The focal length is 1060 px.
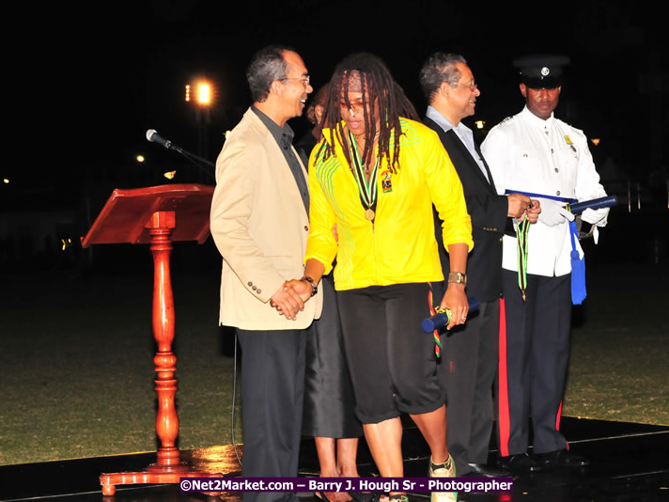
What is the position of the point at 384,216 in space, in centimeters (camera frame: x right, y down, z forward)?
(20, -13, 417)

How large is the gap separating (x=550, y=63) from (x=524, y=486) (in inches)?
83.4

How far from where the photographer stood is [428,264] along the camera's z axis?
4217 millimetres

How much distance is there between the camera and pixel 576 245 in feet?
18.4

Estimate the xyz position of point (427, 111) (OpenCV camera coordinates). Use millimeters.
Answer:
(466, -696, 5282)

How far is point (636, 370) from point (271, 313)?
6.74 metres

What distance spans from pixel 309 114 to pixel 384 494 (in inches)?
77.9

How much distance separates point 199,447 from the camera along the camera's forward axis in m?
7.24

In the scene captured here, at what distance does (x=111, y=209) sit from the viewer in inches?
194

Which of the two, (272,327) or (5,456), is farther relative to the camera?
(5,456)

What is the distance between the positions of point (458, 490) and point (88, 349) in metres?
9.43

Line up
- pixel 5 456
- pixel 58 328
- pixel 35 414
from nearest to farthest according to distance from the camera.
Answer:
pixel 5 456
pixel 35 414
pixel 58 328

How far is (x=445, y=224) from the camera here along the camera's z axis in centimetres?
430

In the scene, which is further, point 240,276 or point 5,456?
point 5,456

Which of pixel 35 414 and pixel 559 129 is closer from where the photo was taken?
pixel 559 129

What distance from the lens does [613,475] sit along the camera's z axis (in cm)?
505

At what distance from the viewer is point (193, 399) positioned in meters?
9.29

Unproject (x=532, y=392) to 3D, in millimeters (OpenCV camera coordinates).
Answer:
(1044, 747, 5586)

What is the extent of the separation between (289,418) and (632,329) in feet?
32.7

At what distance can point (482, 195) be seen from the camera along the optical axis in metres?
5.16

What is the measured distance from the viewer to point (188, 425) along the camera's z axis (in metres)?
8.07

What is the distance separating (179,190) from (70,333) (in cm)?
1054

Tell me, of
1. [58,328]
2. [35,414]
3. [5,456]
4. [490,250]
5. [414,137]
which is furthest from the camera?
[58,328]
